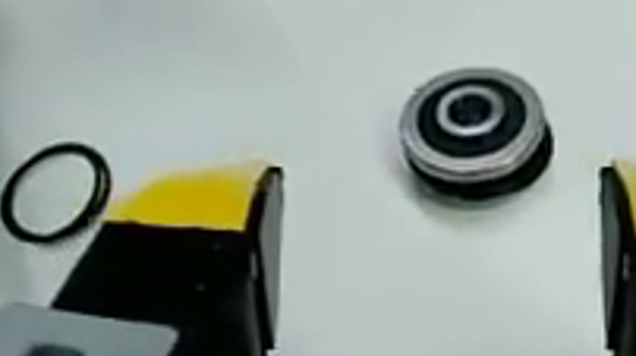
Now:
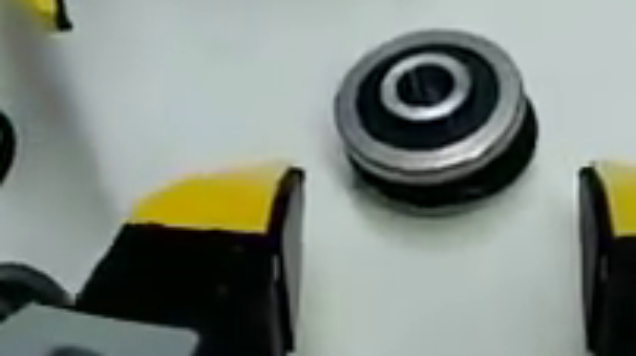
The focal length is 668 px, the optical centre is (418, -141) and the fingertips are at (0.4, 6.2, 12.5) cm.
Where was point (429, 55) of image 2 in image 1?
[472, 87]
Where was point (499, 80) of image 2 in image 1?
[525, 106]
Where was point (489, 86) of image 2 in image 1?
[518, 111]
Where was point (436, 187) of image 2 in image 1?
[476, 185]
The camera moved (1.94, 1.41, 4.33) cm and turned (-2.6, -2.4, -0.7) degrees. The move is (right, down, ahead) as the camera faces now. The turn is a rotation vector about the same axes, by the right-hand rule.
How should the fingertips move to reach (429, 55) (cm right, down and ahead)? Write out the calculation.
In image 1: (472, 87)
Lens distortion: small
With the camera's turn undone = (472, 87) rotated by (2.6, 2.4, 0.7) degrees = (497, 55)
Shift in x = 497 − 429 = 68 px
Pixels from centre = 497 − 418 = 79 px
Depth = (focal length × move right − pixels from centre × move ahead) / shift = (668 × 1.94 − 79 × 4.33) / 68 = (1295.92 − 342.07) / 68 = 953.85 / 68 = 14.0 cm
Right of the camera ≈ 0.3 cm
Down from the camera ≈ 4.3 cm
Offset = (right, down, depth) − fingertips = (0.3, 4.3, 14.0) − (0.4, 6.2, 12.5) = (-0.1, -1.9, 1.5) cm
Between the fingers? no
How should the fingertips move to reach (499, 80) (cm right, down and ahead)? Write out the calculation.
In image 1: (525, 106)
Lens distortion: too large to triangulate
Estimated depth ≈ 13.6 cm
Right of the camera ≈ 1.7 cm
Down from the camera ≈ 4.7 cm
Offset = (right, down, depth) − fingertips = (1.7, 4.7, 13.6) − (0.4, 6.2, 12.5) = (1.3, -1.5, 1.1) cm
Between the fingers? maybe
